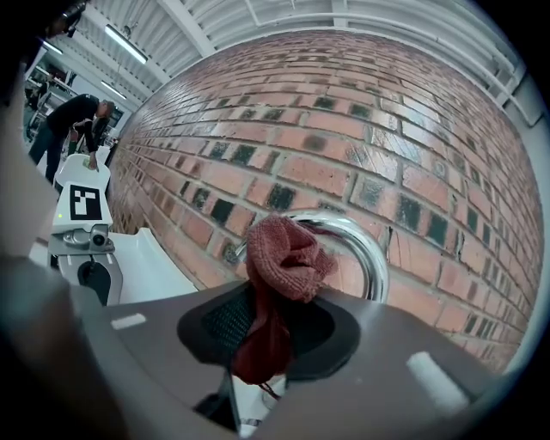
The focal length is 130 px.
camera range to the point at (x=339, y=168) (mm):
190
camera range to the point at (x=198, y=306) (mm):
54
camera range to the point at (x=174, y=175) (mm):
317
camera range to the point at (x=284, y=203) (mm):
207
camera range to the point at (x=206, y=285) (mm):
222
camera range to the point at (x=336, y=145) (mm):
198
